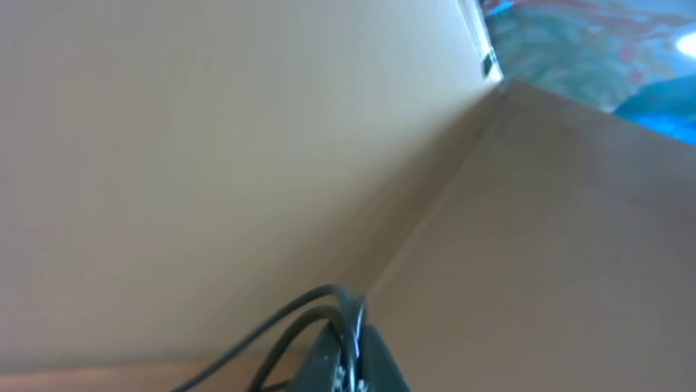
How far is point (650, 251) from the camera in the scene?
0.712 meters

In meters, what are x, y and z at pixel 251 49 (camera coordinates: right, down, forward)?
(-0.109, -0.166, 0.461)

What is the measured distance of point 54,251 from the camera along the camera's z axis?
0.426 metres

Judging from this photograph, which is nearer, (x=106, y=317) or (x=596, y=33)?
(x=106, y=317)

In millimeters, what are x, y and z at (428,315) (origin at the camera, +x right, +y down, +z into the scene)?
(176, 260, 878)

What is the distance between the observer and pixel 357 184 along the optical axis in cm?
72.7

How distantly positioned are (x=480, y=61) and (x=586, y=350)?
0.580m

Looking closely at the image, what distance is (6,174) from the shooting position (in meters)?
0.363

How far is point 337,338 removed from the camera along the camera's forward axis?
8.2cm

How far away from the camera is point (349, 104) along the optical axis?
24.21 inches

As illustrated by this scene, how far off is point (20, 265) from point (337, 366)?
0.473 metres

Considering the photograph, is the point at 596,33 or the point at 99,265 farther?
the point at 596,33

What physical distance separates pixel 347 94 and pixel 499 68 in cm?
45.1

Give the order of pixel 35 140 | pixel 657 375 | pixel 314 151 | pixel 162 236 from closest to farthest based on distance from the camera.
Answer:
pixel 35 140 → pixel 162 236 → pixel 314 151 → pixel 657 375

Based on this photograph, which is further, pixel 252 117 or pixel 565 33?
pixel 565 33

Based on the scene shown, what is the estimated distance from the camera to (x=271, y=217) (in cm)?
62.2

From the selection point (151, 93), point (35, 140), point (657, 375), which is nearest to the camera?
point (35, 140)

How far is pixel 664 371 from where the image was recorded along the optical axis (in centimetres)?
65.6

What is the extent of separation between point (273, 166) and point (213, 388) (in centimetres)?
35.8

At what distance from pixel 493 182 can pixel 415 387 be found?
1.551ft

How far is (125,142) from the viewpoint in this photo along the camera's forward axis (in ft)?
1.373

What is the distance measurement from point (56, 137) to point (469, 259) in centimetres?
75.2

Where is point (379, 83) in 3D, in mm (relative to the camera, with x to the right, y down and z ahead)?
(50, -178, 638)
